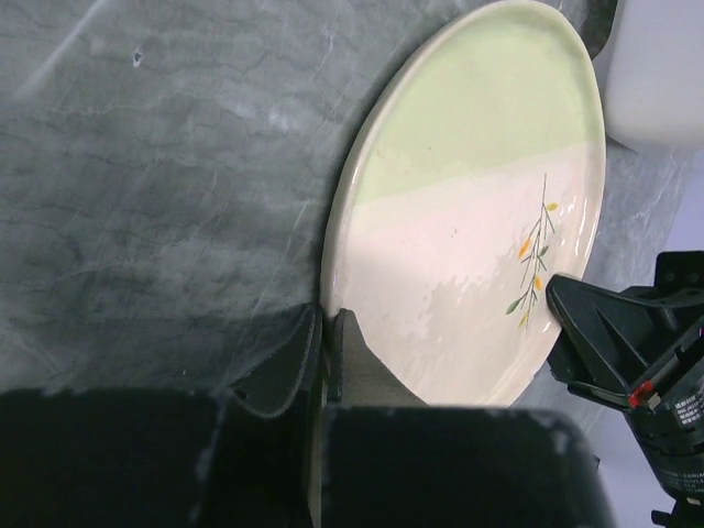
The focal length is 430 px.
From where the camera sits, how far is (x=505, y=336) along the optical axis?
0.255 m

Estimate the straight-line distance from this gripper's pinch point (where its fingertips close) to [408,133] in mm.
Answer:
72

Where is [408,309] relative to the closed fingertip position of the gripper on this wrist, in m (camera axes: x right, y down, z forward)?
(0.031, 0.001, 0.035)

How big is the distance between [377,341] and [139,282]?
0.316 feet

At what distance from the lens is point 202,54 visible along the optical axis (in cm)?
10.5

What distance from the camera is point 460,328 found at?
219 mm

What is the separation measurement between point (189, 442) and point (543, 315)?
0.283m

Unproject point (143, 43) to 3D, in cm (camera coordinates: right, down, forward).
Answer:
(-4.6, -5.0, 9.5)

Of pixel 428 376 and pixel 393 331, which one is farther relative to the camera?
pixel 428 376

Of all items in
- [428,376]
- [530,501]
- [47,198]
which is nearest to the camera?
[530,501]

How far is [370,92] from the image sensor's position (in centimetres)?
14.6

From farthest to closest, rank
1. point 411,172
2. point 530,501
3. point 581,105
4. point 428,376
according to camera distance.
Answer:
point 581,105 > point 428,376 > point 411,172 > point 530,501

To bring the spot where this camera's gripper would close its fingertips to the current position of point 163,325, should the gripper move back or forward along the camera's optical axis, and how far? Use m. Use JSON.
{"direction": "back", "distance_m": 0.033}

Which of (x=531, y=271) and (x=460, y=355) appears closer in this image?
(x=460, y=355)

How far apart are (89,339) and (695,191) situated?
0.802m

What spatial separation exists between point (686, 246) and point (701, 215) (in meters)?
0.051

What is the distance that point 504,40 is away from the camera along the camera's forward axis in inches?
6.93

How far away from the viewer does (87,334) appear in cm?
10.3

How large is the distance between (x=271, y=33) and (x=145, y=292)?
76 mm

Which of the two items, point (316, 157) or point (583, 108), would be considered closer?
point (316, 157)

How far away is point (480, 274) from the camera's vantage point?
0.714 ft

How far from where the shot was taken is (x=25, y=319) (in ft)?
0.307

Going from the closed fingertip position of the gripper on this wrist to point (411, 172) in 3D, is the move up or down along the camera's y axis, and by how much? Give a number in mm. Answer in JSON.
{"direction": "up", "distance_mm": 54}

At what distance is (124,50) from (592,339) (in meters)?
0.276

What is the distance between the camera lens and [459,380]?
0.756 ft

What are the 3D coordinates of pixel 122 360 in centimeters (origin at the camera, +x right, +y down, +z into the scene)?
(-5.9, 2.4, 11.1)

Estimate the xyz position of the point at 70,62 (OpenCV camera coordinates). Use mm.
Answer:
(-57, -42, 87)
